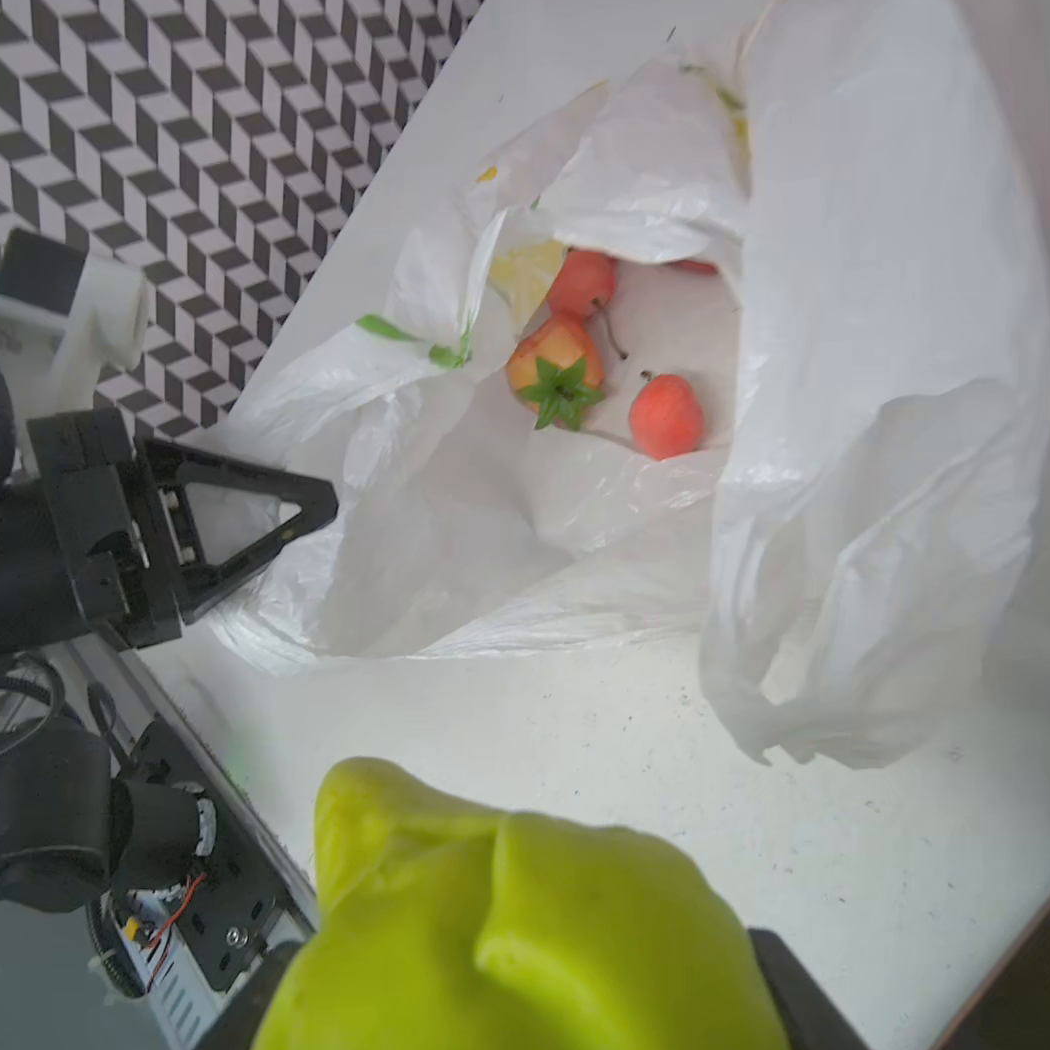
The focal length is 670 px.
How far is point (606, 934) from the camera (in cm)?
7.0
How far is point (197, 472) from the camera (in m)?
0.254
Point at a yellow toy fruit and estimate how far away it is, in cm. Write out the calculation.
Location: (479, 1032)
Endpoints: (291, 966), (756, 966)
Apparent size = 756 - 291 = 465 px
Actual size ≈ 4.9 cm
Distance = focal length · actual size / apparent size = 670 · 4.9 / 465 = 7.1 cm
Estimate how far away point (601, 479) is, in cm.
38.6
